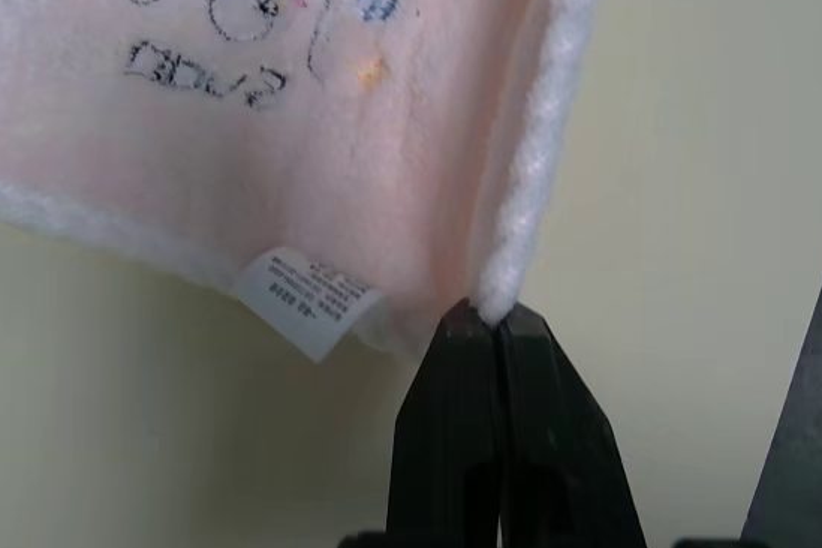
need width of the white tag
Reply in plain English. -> I'd say 2.2 cm.
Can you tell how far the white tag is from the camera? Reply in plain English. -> Roughly 16.0 cm.
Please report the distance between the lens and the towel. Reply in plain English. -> About 17.4 cm from the camera.
